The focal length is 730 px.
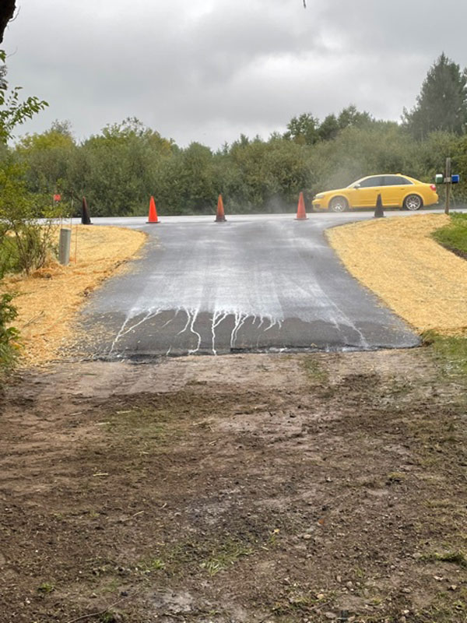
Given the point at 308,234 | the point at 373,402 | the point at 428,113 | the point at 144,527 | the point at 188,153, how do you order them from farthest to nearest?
the point at 428,113
the point at 188,153
the point at 308,234
the point at 373,402
the point at 144,527

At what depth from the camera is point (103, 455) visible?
511 cm

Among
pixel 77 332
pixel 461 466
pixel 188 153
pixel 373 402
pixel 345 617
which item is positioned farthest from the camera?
pixel 188 153

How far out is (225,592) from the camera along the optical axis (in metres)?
3.41

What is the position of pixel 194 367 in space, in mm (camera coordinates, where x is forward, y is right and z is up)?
(7633, -405, -593)

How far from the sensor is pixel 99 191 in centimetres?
4222

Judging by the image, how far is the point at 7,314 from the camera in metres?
7.06

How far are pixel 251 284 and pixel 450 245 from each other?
649 centimetres

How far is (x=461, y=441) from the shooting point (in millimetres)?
5219

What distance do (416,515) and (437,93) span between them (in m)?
66.2

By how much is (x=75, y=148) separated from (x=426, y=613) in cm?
4472

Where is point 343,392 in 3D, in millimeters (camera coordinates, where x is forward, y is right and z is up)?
(6598, 1001, -739)

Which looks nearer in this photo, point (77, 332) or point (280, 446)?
point (280, 446)

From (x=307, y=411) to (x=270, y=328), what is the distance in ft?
10.3

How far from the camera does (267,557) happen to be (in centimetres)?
369

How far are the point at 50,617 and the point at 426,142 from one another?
40812 mm

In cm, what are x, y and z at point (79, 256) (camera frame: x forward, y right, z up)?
(1584, -337, 120)

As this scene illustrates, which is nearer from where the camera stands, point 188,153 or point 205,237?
point 205,237

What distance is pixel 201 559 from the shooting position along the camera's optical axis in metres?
3.69

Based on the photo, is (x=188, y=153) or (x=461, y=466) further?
(x=188, y=153)

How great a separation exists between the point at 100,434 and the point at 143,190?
3715 centimetres

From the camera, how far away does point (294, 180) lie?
130ft

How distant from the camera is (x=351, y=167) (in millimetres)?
39344
